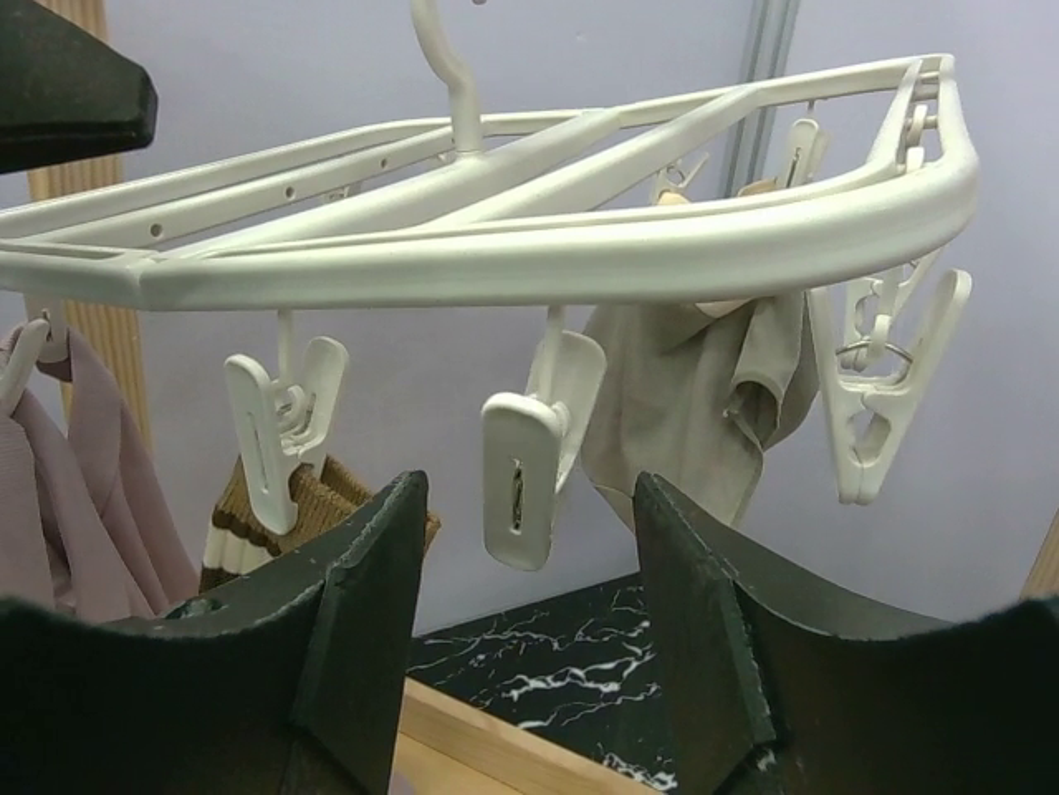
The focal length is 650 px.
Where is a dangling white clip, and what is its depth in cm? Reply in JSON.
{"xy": [285, 414], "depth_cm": 16.1}
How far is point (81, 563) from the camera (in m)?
0.307
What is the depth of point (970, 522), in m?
0.561
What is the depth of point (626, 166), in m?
0.223
